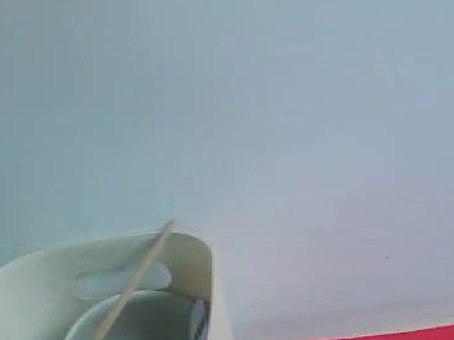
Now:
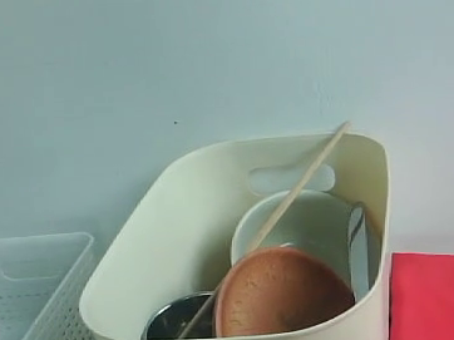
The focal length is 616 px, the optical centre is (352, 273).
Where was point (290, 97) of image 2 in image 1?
[109, 200]
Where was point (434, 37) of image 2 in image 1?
[254, 134]
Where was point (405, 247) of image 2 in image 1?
[256, 336]
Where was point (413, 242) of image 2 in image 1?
[265, 326]
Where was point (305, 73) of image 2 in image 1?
[122, 176]
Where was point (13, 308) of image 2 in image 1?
out of view
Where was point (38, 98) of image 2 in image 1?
out of view
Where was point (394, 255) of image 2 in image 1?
out of view
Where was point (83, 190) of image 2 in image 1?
out of view
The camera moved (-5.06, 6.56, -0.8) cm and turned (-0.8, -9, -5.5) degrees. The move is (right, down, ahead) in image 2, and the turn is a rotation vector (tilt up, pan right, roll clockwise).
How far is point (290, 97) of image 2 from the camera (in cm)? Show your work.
Match in image 1: (109, 200)
Lens distortion: small
With the camera's turn undone = (109, 200) rotated by (0.8, 9, 5.5) degrees = (223, 177)
Parallax in y = 177 - 97 = 80 px
Pixels from centre = 177 - 273 = -96 px
Depth = (focal length × move down - pixels from centre × move ahead) / parallax = (616 × 6.56 - (-96) × (-0.8)) / 80 = (4040.96 - 76.8) / 80 = 3964.16 / 80 = 49.6 cm
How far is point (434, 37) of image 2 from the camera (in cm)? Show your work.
Match in image 1: (254, 134)
Lens distortion: small
With the camera's turn undone = (254, 134) rotated by (0.8, 9, 5.5) degrees = (365, 122)
Parallax in y = 122 - 37 = 85 px
Pixels from centre = 122 - 273 = -151 px
Depth = (focal length × move down - pixels from centre × move ahead) / parallax = (616 × 6.56 - (-151) × (-0.8)) / 85 = (4040.96 - 120.8) / 85 = 3920.16 / 85 = 46.1 cm
